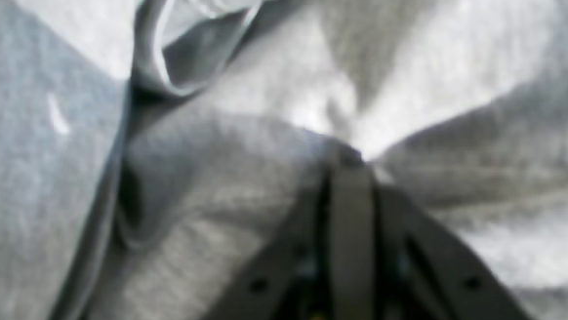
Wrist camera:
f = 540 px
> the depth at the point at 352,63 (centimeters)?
11.7
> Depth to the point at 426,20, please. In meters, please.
0.107
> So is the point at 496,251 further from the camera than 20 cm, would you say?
no
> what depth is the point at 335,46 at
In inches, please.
4.7
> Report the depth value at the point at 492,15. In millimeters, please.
102
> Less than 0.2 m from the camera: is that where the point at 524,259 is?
yes
